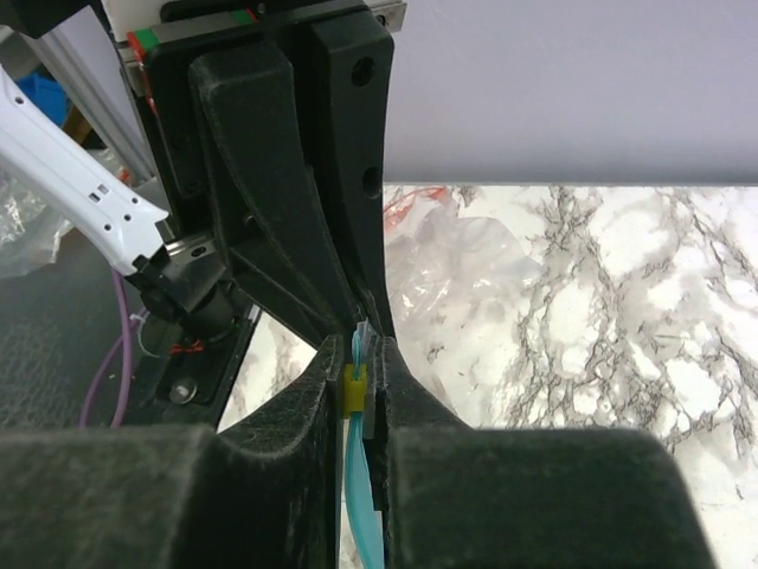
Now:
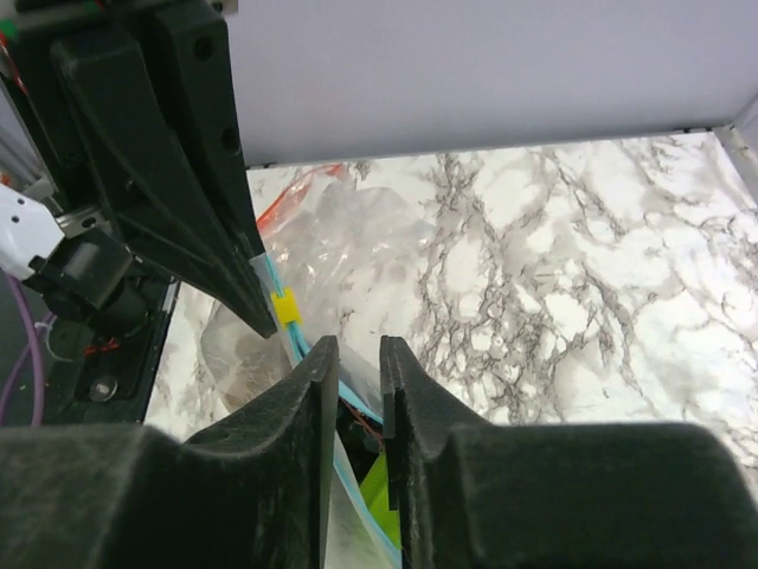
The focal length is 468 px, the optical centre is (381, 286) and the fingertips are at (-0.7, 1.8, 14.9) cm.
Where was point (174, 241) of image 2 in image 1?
[287, 287]
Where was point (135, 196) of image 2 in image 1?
[252, 231]
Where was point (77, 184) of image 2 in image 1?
[193, 211]
